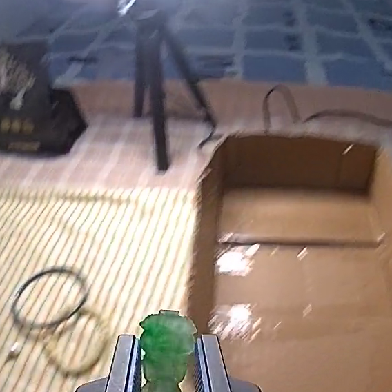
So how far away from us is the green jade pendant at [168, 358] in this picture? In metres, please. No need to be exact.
0.11
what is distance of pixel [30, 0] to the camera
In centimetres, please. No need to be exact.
107
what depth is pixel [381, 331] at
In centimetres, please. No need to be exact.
30
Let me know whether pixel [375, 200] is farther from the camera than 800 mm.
No
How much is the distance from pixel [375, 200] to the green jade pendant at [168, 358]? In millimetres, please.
339
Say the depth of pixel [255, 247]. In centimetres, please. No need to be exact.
37
